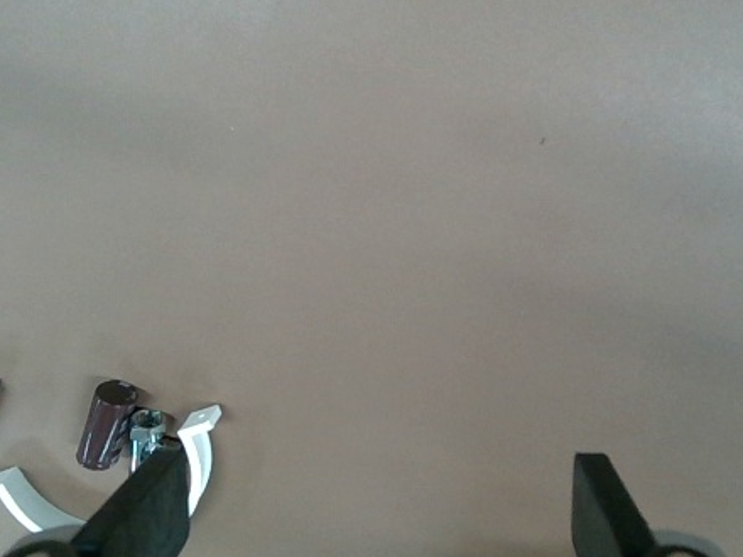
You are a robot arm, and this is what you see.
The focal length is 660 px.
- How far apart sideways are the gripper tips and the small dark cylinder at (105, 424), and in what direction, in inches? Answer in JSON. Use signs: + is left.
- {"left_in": 8.6}
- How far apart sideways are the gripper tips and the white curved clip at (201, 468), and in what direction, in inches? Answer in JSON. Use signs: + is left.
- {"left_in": 6.1}
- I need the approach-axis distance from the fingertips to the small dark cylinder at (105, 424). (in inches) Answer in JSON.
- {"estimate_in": 11.7}
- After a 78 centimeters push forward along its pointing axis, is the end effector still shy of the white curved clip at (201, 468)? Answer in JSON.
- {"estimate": false}
